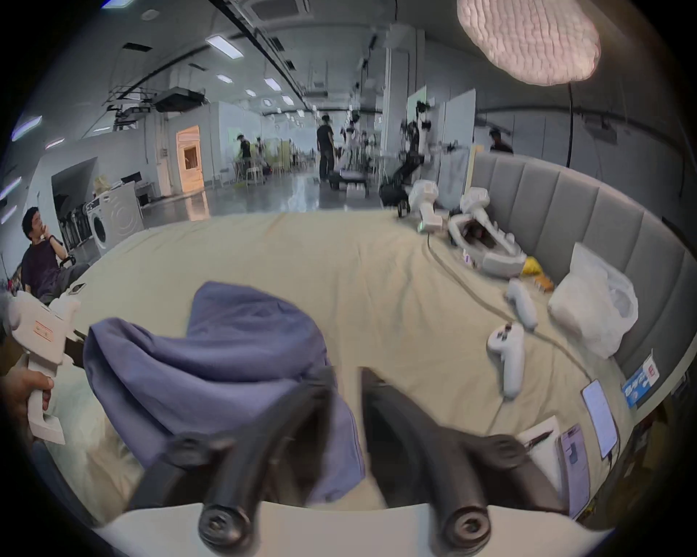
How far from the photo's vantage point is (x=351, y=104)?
5.100m

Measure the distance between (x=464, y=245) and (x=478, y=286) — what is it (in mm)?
147

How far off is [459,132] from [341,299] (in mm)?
2887

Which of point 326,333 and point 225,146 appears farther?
point 225,146

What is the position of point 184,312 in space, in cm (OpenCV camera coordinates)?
(-32.1, 6.7, 31.8)

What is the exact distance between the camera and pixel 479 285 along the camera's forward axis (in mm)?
424

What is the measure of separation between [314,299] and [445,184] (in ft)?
10.151

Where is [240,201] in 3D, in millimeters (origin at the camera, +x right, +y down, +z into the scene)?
(-1989, -1423, 3305)

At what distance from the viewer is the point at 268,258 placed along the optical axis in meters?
0.498

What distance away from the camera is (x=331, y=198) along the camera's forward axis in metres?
3.177

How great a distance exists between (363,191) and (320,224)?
2.763m

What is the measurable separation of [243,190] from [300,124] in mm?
3371

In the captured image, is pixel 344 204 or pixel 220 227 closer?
pixel 220 227

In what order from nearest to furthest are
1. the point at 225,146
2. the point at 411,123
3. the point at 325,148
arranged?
the point at 411,123
the point at 325,148
the point at 225,146

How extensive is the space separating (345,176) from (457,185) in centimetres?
200.0

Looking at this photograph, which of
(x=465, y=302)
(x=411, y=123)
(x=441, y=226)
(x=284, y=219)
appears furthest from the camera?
(x=411, y=123)

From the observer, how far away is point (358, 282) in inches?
16.70

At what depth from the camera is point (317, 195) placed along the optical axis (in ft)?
11.281

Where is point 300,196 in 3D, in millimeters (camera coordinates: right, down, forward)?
(-839, -1445, 3366)

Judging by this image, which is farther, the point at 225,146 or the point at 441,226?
the point at 225,146

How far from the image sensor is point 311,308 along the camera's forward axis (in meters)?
0.354

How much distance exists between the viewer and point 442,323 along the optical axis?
12.94 inches

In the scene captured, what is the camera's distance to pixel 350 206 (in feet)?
9.247
